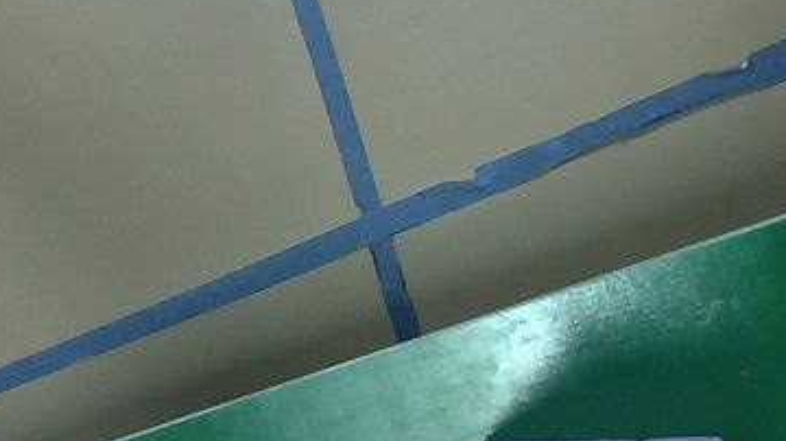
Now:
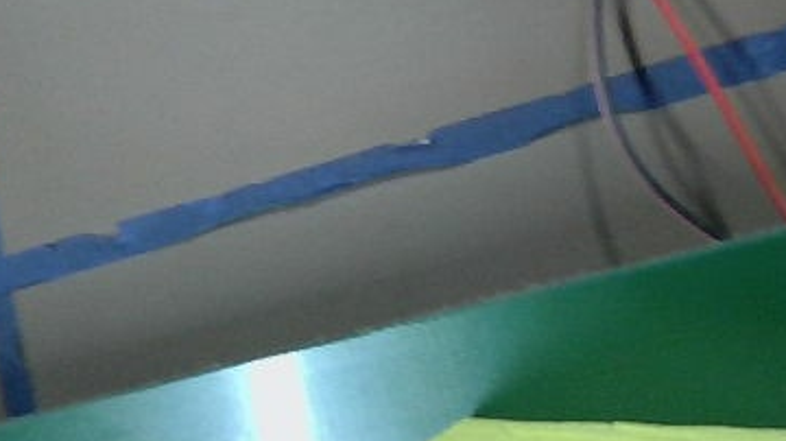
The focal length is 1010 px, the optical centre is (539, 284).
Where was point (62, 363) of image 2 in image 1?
[439, 292]
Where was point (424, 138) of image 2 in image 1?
[742, 63]
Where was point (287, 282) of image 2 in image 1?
[627, 205]
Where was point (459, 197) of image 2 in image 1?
[780, 112]
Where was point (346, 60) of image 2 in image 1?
[664, 1]
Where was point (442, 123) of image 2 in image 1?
[758, 47]
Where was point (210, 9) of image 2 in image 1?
out of view
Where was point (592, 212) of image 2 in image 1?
out of view
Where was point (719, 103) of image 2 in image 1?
out of view
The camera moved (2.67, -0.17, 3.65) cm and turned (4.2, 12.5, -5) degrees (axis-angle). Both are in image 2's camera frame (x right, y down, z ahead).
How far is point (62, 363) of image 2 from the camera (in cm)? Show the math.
Same point in image 1: (439, 292)
Lens distortion: small
Corrected for the turn = (439, 292) rotated by (-4.2, -12.5, 5) degrees = (204, 349)
Parallax in x = 204 - 62 = 142 px
Pixels from centre = 204 - 539 = -335 px
Depth = (focal length * move right - pixels from centre * move ahead) / parallax = (1010 * 2.67 - (-335) * 3.65) / 142 = (2696.7 - (-1222.75)) / 142 = 3919.45 / 142 = 27.6 cm
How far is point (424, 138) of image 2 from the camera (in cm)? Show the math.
Same point in image 1: (742, 63)
Lens distortion: small
Corrected for the turn = (742, 63) rotated by (-4.2, -12.5, 5) degrees = (533, 152)
Parallax in x = 533 - 424 = 109 px
Pixels from centre = 533 - 539 = -6 px
Depth = (focal length * move right - pixels from centre * move ahead) / parallax = (1010 * 2.67 - (-6) * 3.65) / 109 = (2696.7 - (-21.9)) / 109 = 2718.6 / 109 = 24.9 cm
